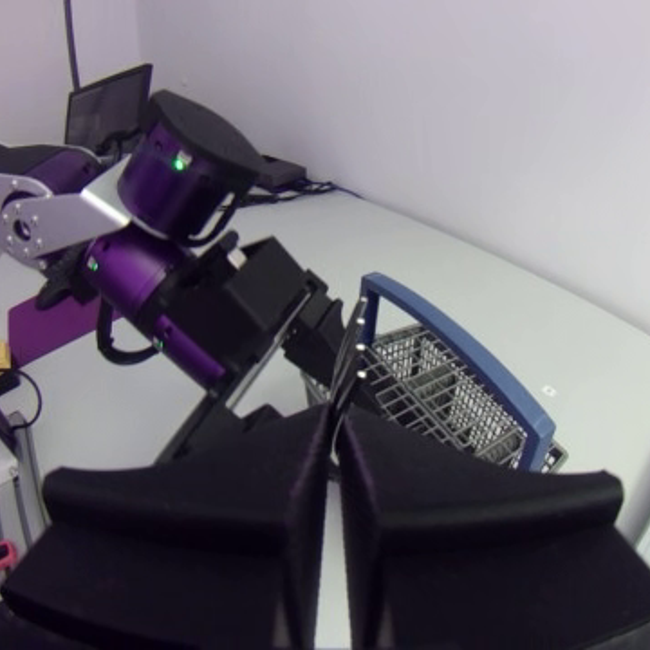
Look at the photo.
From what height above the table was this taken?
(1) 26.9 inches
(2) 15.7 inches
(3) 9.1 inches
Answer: (2)
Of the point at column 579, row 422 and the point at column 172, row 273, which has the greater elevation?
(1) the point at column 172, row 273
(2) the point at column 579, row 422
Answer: (1)
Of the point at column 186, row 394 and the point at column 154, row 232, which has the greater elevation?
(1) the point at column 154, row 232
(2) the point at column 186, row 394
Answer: (1)
